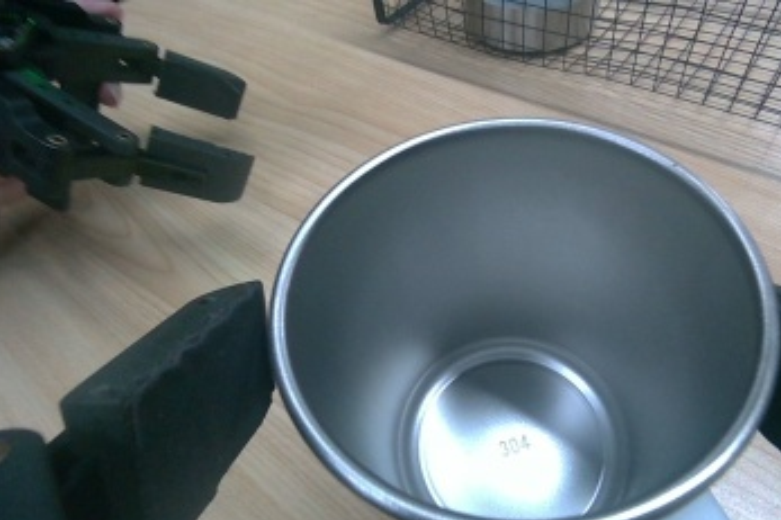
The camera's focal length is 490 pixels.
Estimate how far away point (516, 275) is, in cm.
12.2
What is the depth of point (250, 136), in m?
0.287
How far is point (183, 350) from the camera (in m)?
0.063
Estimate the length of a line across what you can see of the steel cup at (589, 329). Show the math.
Physical size ≈ 8.0 cm
Opposite edges: (273, 329), (779, 329)
Size in the image = 779 − 273 = 506 px
